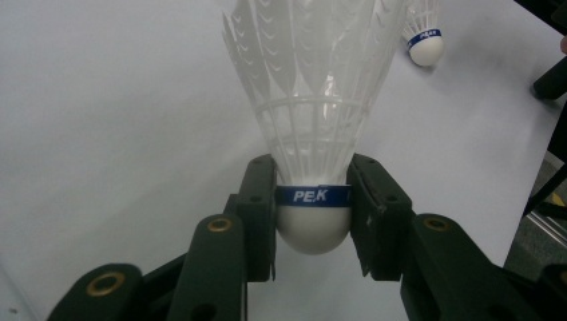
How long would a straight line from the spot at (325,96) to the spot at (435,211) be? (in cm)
14.3 cm
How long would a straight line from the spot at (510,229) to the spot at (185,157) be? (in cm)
21.0 cm
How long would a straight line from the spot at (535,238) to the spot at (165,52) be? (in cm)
140.1 cm
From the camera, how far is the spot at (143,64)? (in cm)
17.6 cm
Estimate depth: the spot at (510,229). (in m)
0.190 m
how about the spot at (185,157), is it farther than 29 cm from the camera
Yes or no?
no
